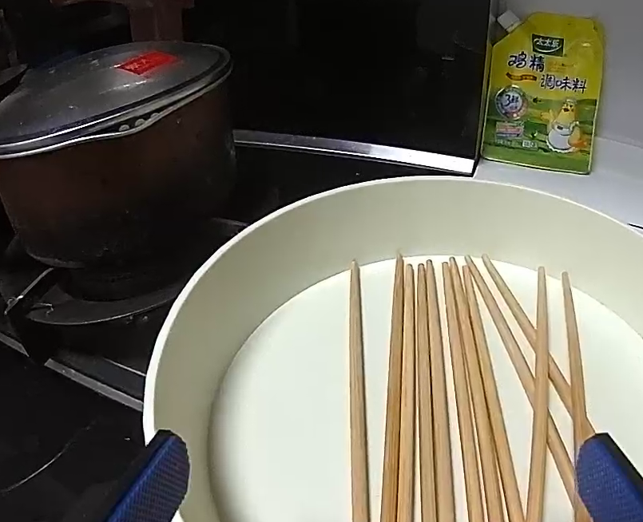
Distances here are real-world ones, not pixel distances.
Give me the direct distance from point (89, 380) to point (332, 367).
166mm

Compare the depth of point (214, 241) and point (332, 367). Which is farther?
point (214, 241)

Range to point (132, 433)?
260mm

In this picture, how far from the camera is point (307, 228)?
299mm

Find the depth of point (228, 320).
265mm

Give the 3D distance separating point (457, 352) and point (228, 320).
128mm

